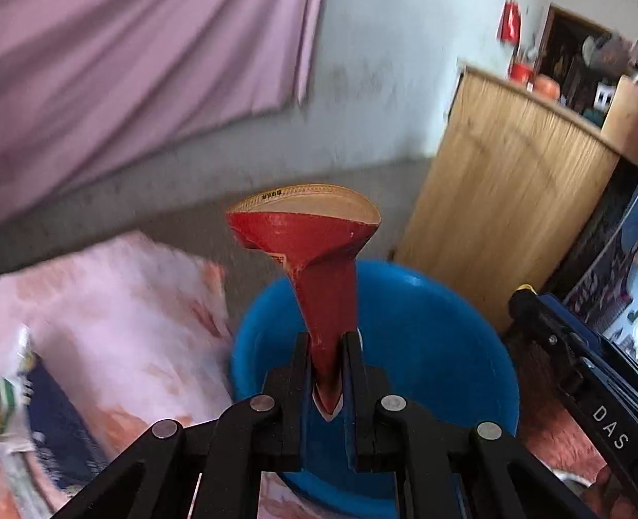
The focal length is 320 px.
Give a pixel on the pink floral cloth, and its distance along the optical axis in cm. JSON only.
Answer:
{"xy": [126, 305], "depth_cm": 20.8}

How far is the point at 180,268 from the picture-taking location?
12.04 inches

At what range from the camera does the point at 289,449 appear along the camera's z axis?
64 millimetres

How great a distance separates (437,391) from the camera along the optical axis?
0.322m

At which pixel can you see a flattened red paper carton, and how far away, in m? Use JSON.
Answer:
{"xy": [316, 265], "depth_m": 0.094}

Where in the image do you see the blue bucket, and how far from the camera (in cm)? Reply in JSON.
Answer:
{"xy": [434, 356], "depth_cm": 33.7}

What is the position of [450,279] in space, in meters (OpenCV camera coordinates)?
(0.348, 0.053, 0.787)

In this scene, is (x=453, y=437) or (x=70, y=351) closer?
(x=453, y=437)

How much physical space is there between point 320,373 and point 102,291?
208 millimetres

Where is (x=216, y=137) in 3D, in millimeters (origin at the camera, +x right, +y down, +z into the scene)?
(-374, -445, 1048)

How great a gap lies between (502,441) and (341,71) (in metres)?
1.430

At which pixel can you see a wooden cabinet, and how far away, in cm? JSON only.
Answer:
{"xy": [511, 182], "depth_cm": 57.9}

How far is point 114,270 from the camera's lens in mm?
232

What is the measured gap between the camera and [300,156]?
137.3 centimetres

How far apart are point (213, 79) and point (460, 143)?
2.435 ft

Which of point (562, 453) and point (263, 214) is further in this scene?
point (562, 453)

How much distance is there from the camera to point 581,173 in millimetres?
449

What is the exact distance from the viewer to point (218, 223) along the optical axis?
3.643 ft

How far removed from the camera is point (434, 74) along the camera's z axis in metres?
1.590

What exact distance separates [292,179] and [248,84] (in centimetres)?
56.2

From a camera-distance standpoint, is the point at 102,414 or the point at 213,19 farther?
the point at 213,19
